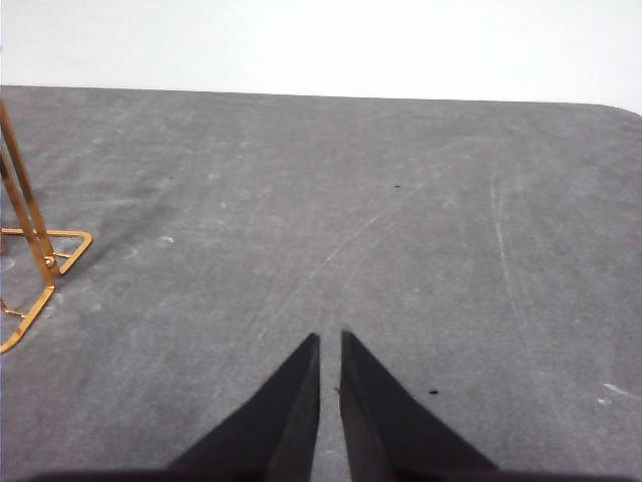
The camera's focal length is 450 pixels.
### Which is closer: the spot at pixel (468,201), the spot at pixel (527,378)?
the spot at pixel (527,378)

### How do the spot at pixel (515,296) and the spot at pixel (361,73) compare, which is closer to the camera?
the spot at pixel (515,296)

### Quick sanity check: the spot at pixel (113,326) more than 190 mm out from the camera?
yes

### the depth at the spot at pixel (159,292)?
around 308 mm

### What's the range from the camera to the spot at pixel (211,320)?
around 287 mm

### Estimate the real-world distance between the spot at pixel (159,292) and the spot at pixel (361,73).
around 468 mm

